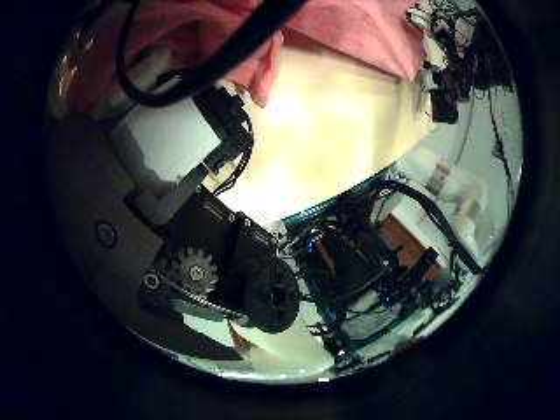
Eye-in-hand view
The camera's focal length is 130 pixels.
Between the surface at (x=270, y=224) and the surface at (x=364, y=98), what's closest to the camera?
1) the surface at (x=364, y=98)
2) the surface at (x=270, y=224)
1) the surface at (x=364, y=98)
Between the surface at (x=277, y=196) and the surface at (x=251, y=179), what's closest to the camera?
1) the surface at (x=251, y=179)
2) the surface at (x=277, y=196)
1) the surface at (x=251, y=179)
Between the surface at (x=340, y=149) and the surface at (x=329, y=63), what's closest to the camera?
1) the surface at (x=329, y=63)
2) the surface at (x=340, y=149)
1) the surface at (x=329, y=63)
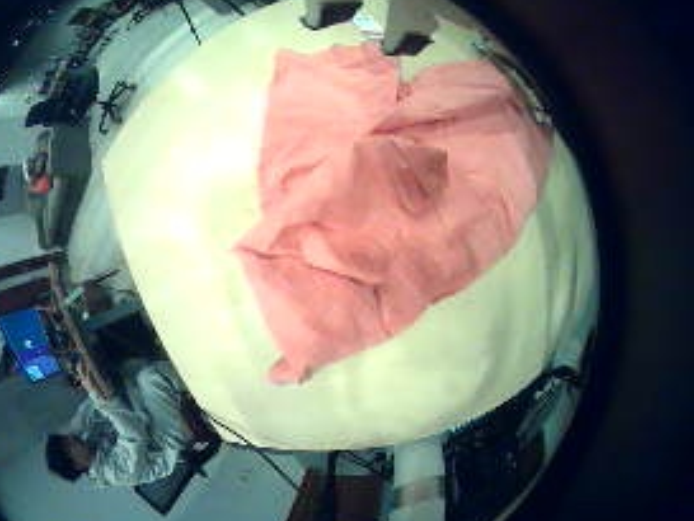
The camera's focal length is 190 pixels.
Between the surface at (x=321, y=255) and the surface at (x=212, y=280), what's closest to the camera?
1) the surface at (x=212, y=280)
2) the surface at (x=321, y=255)
2) the surface at (x=321, y=255)
Between the surface at (x=278, y=438) and the surface at (x=158, y=321), what's closest to the camera?
1) the surface at (x=158, y=321)
2) the surface at (x=278, y=438)
1) the surface at (x=158, y=321)
Between the surface at (x=270, y=316) and the surface at (x=408, y=265), what's closest to the camera?
1) the surface at (x=408, y=265)
2) the surface at (x=270, y=316)
2) the surface at (x=270, y=316)
